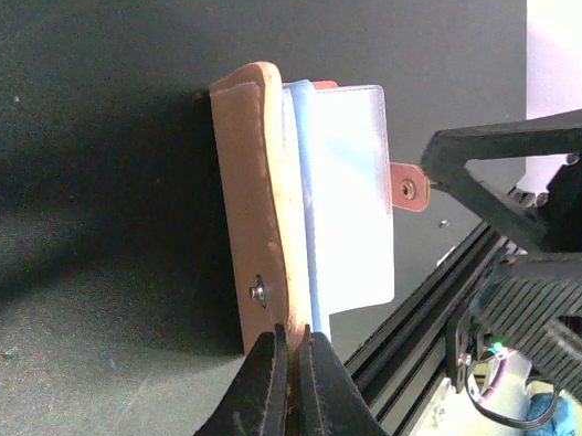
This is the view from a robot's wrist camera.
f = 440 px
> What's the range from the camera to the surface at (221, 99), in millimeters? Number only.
127
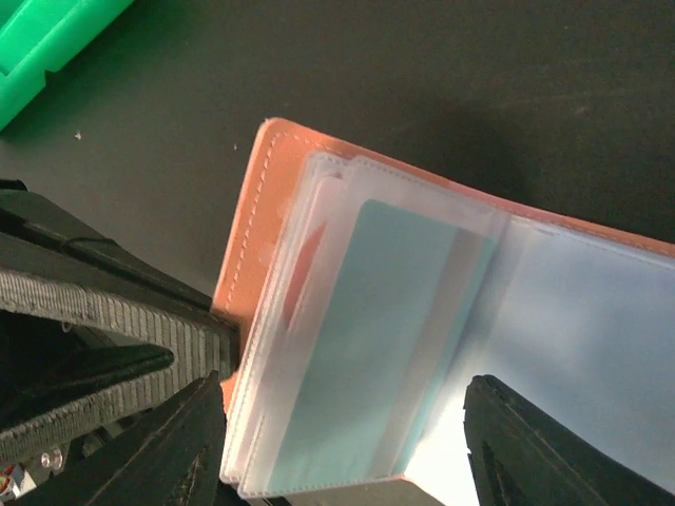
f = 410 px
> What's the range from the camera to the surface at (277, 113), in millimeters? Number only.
189
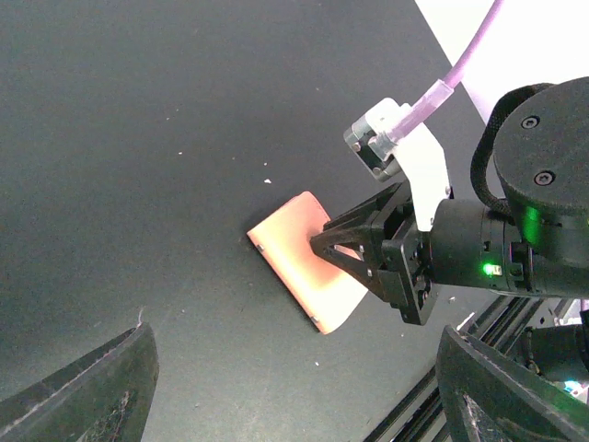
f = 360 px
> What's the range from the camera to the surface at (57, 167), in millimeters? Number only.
236
